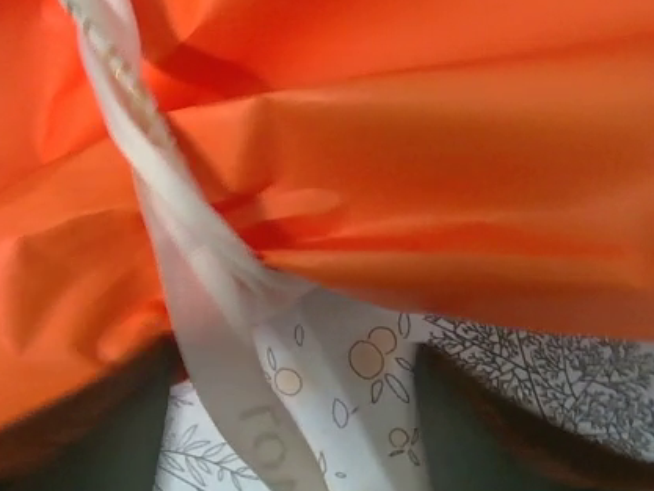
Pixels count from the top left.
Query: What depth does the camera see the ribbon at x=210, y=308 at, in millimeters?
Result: The ribbon at x=210, y=308 appears at a camera distance of 133 millimeters.
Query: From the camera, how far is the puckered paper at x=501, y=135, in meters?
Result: The puckered paper at x=501, y=135 has a depth from the camera of 0.125 meters.
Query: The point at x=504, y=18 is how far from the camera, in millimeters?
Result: The point at x=504, y=18 has a depth from the camera of 140 millimeters.
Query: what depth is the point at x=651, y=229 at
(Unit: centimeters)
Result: The point at x=651, y=229 sits 12.7 centimeters from the camera.
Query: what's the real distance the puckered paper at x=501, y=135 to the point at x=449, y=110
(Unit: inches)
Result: Going straight from the puckered paper at x=501, y=135 to the point at x=449, y=110 covers 0.4 inches.
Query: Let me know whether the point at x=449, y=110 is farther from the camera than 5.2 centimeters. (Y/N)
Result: Y.
